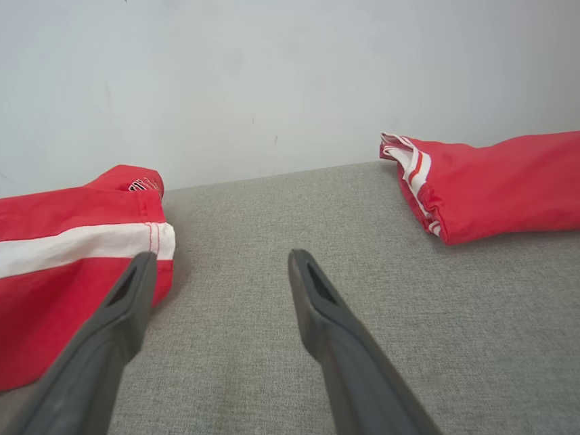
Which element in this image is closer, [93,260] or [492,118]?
[93,260]

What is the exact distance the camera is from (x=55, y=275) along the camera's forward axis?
7.08 inches

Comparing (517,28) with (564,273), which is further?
(517,28)

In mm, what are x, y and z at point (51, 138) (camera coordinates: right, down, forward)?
(-425, -144, 531)

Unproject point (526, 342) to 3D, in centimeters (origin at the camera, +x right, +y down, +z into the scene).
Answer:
(11.4, 6.1, 17.6)

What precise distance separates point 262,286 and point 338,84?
36.8 cm

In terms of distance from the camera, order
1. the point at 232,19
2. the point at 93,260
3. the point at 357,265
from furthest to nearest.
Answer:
1. the point at 232,19
2. the point at 357,265
3. the point at 93,260

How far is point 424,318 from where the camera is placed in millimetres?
193

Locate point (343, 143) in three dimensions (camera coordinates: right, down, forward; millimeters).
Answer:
(81, -115, 535)

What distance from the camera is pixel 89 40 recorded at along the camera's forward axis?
0.46 meters

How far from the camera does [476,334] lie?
183 millimetres

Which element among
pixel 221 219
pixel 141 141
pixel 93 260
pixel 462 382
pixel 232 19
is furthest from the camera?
pixel 141 141

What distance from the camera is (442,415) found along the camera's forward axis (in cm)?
15.1

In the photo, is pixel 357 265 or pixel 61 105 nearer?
pixel 357 265

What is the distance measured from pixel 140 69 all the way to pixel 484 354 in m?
0.53

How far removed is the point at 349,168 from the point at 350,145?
0.542 feet

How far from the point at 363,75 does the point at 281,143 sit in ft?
0.49

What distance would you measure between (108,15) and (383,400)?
22.43 inches

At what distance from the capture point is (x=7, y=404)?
167 millimetres

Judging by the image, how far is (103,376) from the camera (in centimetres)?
6.2

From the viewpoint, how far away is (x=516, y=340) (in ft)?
0.58

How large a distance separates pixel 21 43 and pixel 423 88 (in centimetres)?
61.2

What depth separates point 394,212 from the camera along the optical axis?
11.24 inches
